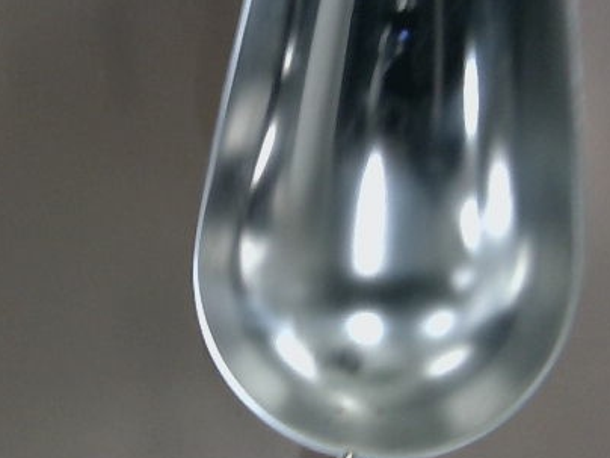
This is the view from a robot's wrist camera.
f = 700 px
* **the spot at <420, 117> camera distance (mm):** 186
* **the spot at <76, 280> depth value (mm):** 231
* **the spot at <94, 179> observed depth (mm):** 218
